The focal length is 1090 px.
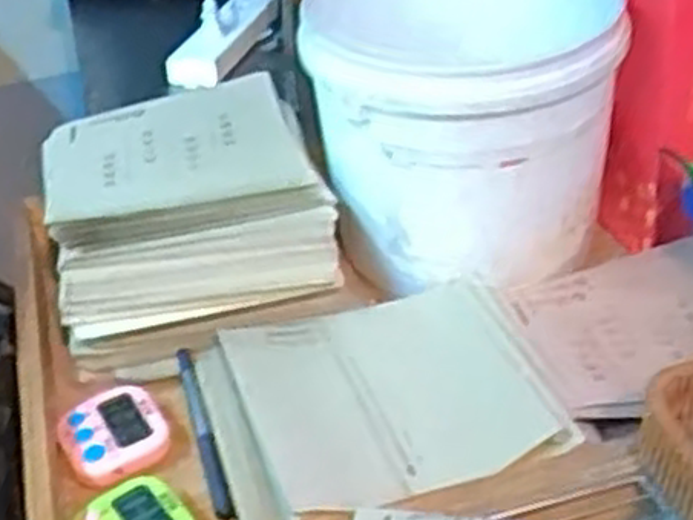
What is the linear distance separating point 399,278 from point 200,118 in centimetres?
18.8

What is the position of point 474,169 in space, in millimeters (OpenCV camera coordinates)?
(80, -57, 679)

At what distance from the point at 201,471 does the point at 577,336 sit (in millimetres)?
243

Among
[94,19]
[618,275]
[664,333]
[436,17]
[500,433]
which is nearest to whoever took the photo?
[500,433]

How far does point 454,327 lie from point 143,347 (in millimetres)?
201

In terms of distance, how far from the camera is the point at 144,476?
24.73 inches

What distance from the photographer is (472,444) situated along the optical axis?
593 millimetres

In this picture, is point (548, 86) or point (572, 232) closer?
point (548, 86)

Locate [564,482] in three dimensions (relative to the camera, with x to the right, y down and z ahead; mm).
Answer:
(112, 114, 559)

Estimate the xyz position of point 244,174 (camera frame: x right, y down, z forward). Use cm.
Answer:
(-7.0, -5.9, 75.3)

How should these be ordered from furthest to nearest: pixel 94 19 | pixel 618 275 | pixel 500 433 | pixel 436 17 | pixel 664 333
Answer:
pixel 94 19 > pixel 436 17 > pixel 618 275 > pixel 664 333 > pixel 500 433

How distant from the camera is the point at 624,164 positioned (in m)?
0.783

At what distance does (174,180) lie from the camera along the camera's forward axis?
0.750 meters

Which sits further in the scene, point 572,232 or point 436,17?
point 436,17

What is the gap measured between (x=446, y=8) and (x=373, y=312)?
0.261 metres

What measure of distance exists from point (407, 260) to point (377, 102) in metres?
0.127

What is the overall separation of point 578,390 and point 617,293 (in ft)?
0.452

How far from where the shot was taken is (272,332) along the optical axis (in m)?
0.701

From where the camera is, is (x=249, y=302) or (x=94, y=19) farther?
(x=94, y=19)

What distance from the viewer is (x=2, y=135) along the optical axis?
1.741 metres

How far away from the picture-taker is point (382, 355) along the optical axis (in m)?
0.667

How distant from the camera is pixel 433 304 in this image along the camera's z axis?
2.337 ft

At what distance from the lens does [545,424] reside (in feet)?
1.954
